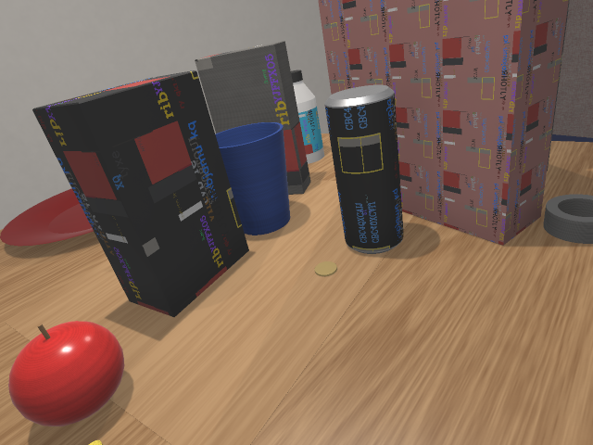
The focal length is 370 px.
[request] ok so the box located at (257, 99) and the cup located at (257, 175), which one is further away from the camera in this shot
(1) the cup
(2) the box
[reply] (2)
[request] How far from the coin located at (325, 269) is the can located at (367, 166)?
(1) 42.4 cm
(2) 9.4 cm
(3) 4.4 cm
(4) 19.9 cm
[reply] (2)
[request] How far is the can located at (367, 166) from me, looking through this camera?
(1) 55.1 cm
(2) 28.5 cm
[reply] (2)
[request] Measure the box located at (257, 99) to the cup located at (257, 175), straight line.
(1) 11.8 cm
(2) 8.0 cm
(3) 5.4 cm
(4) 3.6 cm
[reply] (1)
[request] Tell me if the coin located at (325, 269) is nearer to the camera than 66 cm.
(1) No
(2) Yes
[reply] (2)
